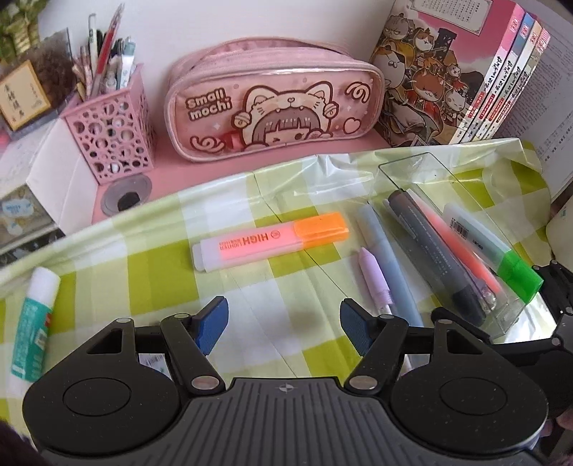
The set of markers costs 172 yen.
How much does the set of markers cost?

172 yen

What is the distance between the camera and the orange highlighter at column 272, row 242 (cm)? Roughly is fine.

19 cm from the camera.

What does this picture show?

It shows a black gripper above a checked desk surface with markers, pens and other stationery on it.

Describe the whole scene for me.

A black gripper reaches over a desk surface with a green, white and yellow checked pattern, where an orange marker lies near the middle. Several more pens and markers are on the right, some of them in a clear container. Behind them are a pink pencil case with a cartoon animal face, a pink pen holder and some books.

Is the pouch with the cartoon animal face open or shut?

It looks shut.

